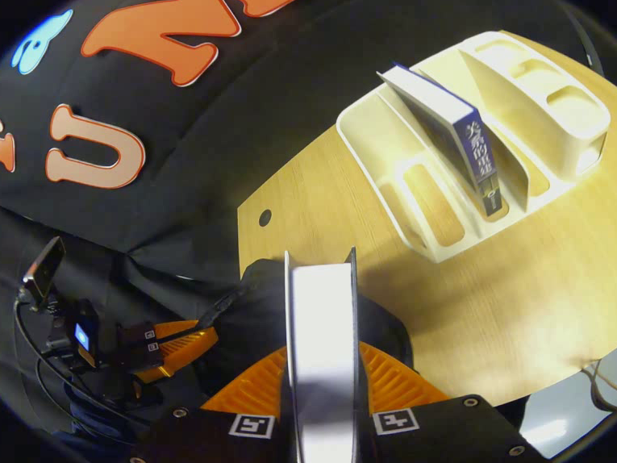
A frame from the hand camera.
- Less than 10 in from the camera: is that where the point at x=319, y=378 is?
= yes
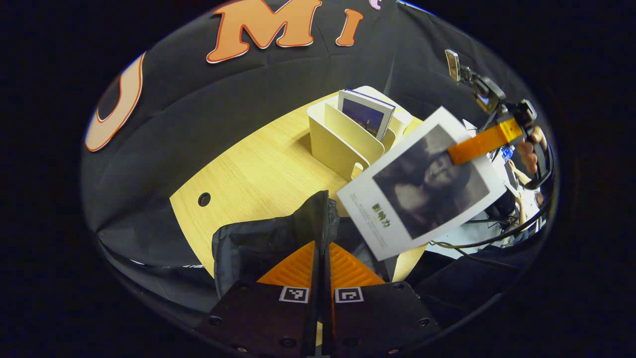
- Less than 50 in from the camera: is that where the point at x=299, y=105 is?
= yes
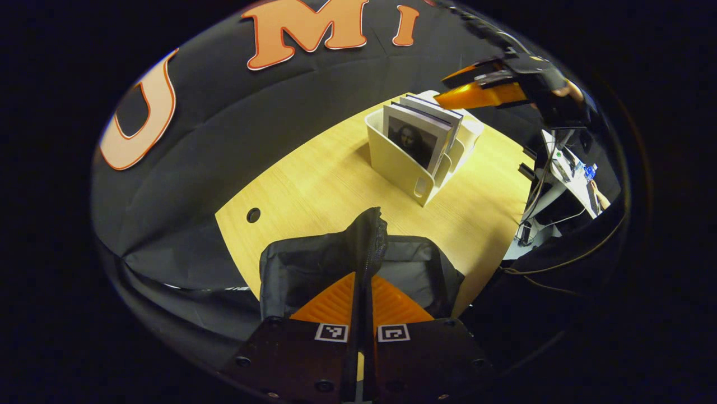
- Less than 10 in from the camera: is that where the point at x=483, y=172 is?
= no
